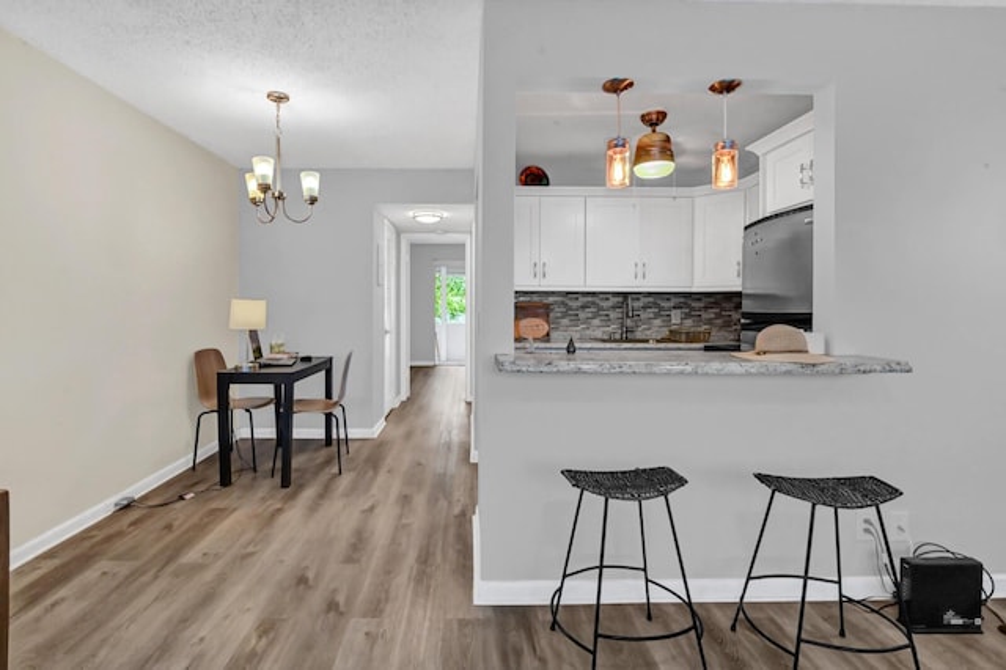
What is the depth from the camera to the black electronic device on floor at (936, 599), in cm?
214.5
